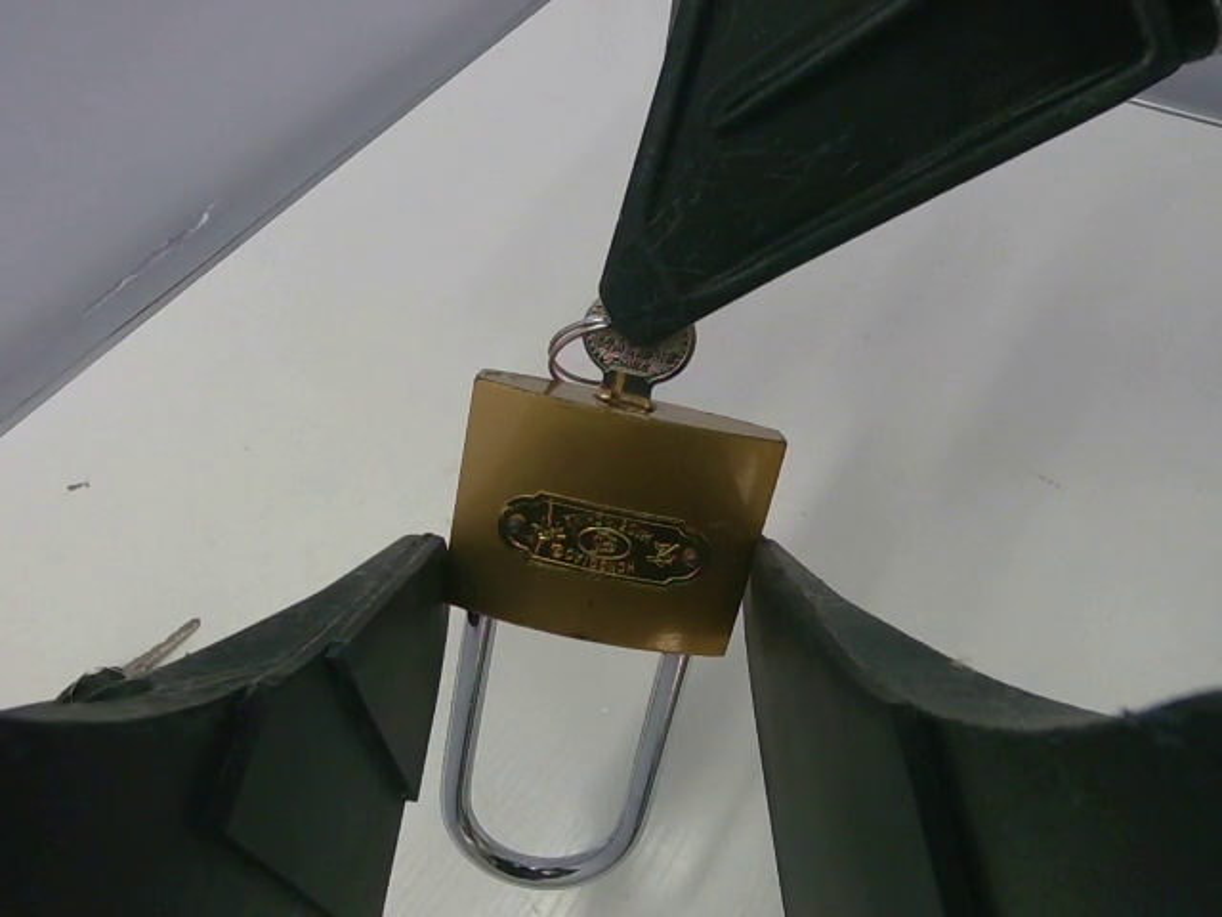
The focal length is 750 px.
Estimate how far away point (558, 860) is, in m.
0.275
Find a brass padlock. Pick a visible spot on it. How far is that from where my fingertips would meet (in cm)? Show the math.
Where the fingertips would meet: pixel (596, 547), depth ≈ 15.0 cm
Brass padlock: pixel (611, 516), depth ≈ 13.1 cm
Ahead = object depth - fingertip depth = 13.1 - 15.0 = -1.9 cm
Right of the fingertips ≈ 0.3 cm
Down from the fingertips ≈ -0.7 cm
Total distance = √(ahead² + right² + down²) = √((-1.9)² + 0.3² + (-0.7)²) = 2.0 cm
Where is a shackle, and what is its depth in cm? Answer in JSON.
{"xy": [554, 820], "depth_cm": 29.2}
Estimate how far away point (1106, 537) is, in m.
0.330
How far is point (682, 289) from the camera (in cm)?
11.8
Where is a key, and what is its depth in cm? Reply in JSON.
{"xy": [638, 356], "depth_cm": 13.1}
